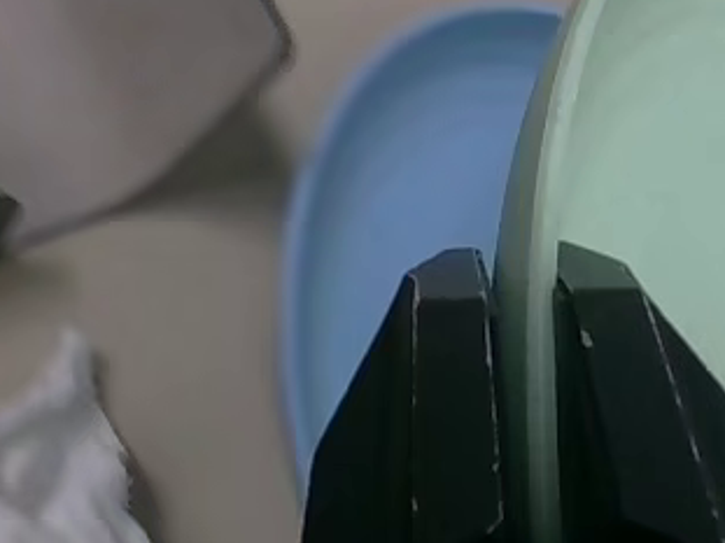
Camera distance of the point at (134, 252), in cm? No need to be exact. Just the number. 18
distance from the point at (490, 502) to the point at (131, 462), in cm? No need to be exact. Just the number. 11
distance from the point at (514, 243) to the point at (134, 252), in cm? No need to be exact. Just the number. 11
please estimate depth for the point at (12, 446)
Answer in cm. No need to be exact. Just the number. 15
